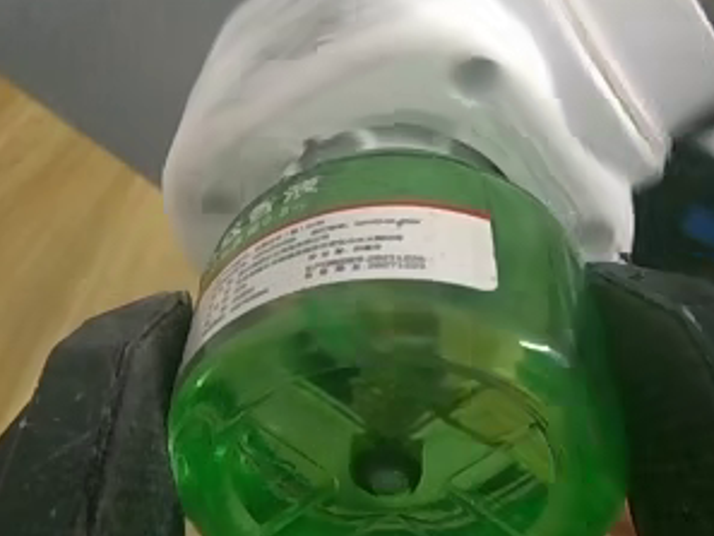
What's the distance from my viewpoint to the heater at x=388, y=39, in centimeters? 10.3 cm.
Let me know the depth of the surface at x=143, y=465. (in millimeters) 77 mm.
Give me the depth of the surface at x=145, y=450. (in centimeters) 7.9 cm.
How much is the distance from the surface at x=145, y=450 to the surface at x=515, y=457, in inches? 1.3 in.
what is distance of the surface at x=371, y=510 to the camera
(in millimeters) 94 mm.
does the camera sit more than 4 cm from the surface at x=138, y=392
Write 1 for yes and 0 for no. 1
